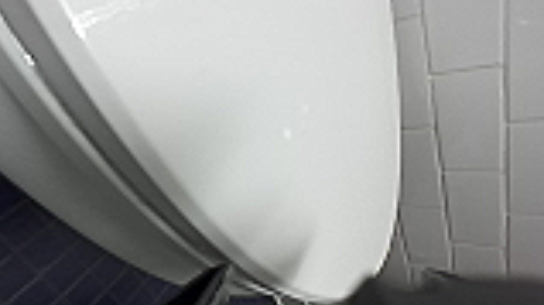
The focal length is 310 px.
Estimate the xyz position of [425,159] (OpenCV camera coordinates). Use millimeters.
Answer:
(247, 11, 495)

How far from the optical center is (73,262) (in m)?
0.514

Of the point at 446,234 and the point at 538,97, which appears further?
the point at 446,234

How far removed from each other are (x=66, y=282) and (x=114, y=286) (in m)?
0.088

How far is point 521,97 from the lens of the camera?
1.287 ft

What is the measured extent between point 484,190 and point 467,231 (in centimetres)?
9.5

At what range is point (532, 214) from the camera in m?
0.461

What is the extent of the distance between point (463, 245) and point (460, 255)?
0.092 feet

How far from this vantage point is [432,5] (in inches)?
15.10

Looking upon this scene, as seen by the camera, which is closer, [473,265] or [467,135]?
[467,135]

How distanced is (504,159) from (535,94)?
0.099 meters

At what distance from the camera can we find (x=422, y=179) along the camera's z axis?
0.516 meters

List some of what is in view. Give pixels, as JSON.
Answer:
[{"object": "lid", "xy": [241, 118]}]

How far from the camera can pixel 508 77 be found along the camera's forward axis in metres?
0.387

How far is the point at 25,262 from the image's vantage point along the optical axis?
1.504 feet

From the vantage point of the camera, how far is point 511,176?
0.447m

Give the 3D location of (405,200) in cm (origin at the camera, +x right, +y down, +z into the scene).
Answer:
(24.1, 8.7, 55.6)

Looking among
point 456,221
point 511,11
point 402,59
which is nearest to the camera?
point 511,11
